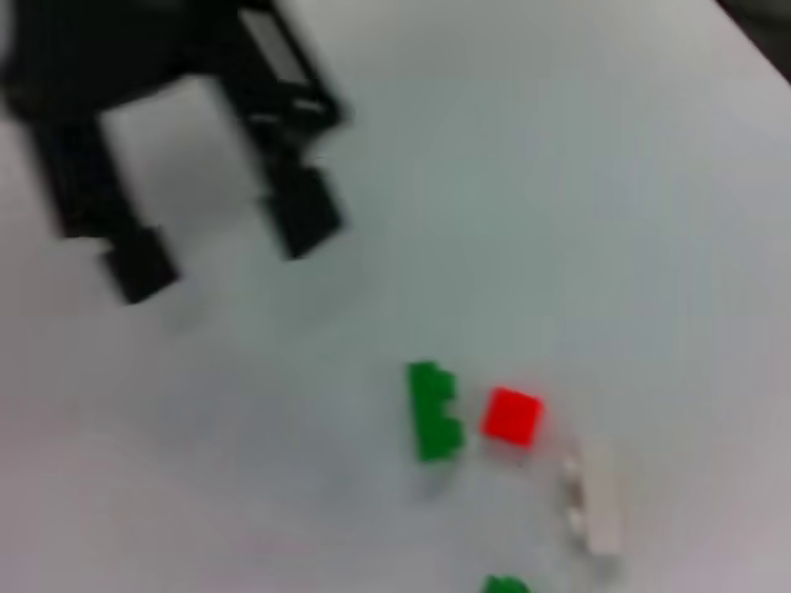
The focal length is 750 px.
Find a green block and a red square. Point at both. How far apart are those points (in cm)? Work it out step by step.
Green block: at (433, 386), depth ≈ 23.8 cm
Red square: at (512, 416), depth ≈ 23.5 cm
Gap across the image ≈ 2.6 cm
Depth gap = 23.8 − 23.5 = 0.3 cm
Total distance = √(gap across the image² + depth gap²) = √(2.6² + 0.3²) = 2.6 cm
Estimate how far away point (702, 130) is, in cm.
25.3
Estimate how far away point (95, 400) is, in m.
0.28
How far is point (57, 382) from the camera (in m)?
0.28
